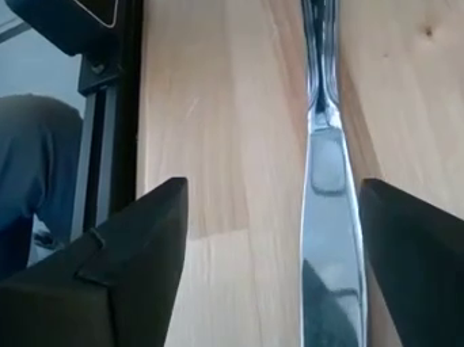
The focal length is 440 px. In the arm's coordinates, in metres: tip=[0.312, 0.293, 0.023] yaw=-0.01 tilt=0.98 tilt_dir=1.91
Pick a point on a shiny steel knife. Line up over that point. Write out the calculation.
Shiny steel knife: at (320, 138)
Where the gripper would land: (321, 233)
Offset right in the picture ≈ 0.004 m
Offset up in the picture ≈ 0.032 m
Picture right, in the arm's axes = (cos(yaw), sin(yaw)) = (cos(-0.01), sin(-0.01)) = (1.000, -0.010)
Picture up, in the arm's axes = (-sin(yaw), cos(yaw)) = (0.010, 1.000)
Move = offset right × picture right + offset up × picture up = 0.004 × (1.000, -0.010) + 0.032 × (0.010, 1.000) = (0.004, 0.032) m
New position = tip + move = (0.312, 0.293) + (0.004, 0.032) = (0.316, 0.325) m
Length of the move = √(0.004² + 0.032²) = 0.032 m
Lined up before the move (within 0.02 m)? 0.032 ≥ 0.02, so no
